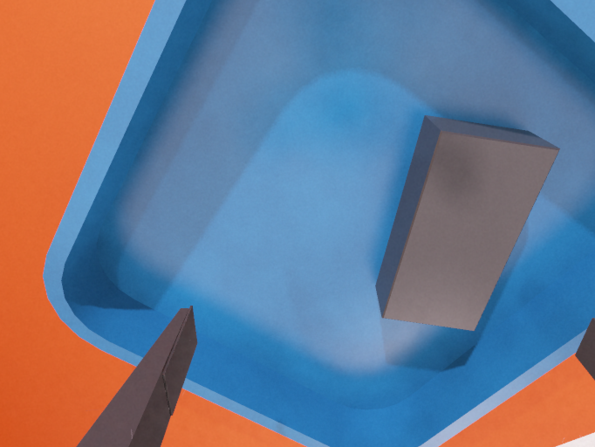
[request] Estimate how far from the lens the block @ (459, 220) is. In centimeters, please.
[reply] Around 15.2 cm.
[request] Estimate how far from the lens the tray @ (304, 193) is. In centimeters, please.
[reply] Around 17.7 cm.
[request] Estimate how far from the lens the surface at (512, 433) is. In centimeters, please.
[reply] Around 25.1 cm.
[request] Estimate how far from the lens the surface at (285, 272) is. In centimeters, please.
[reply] Around 19.8 cm.
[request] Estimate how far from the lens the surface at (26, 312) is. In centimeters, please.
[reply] Around 22.3 cm.
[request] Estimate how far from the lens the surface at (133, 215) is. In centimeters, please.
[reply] Around 18.7 cm.
